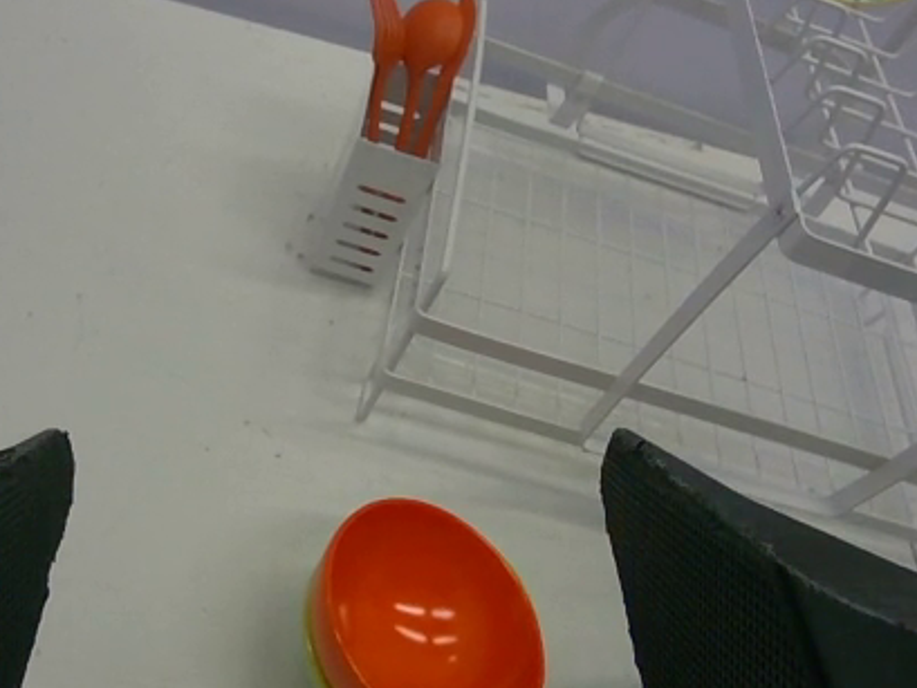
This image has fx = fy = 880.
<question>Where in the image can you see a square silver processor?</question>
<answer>Not visible</answer>
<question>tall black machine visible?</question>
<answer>No</answer>
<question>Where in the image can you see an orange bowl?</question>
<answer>422,624</answer>
